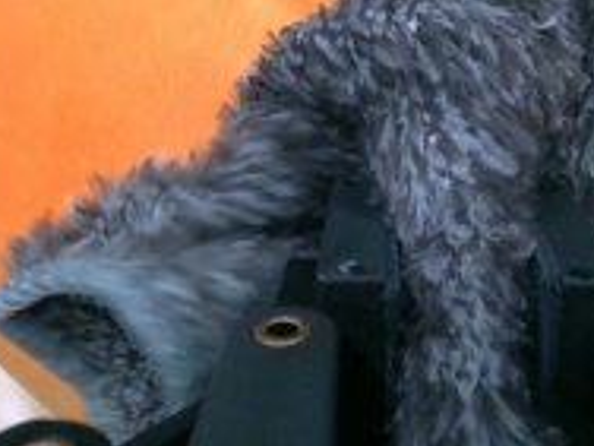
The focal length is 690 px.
Find the real distance, not the image one, between the grey fuzzy cloth at 466,185 and the spot at pixel 45,295.
Answer: 6.2 centimeters
What distance is the grey fuzzy cloth at 466,185 from the camera at?
Answer: 8.0 centimeters
Work out how far the spot at pixel 396,248 is from the camera's viewpoint.
Answer: 8.2 centimeters
Is it more than 20 centimeters from the camera to the spot at pixel 393,340? (yes/no)
Answer: no
Q: distance between the spot at pixel 71,349 and the spot at pixel 396,248?
Answer: 5.8 centimeters
Measure the straight-line distance from the spot at pixel 570,118 to the spot at pixel 308,58.
Answer: 3.6 centimeters
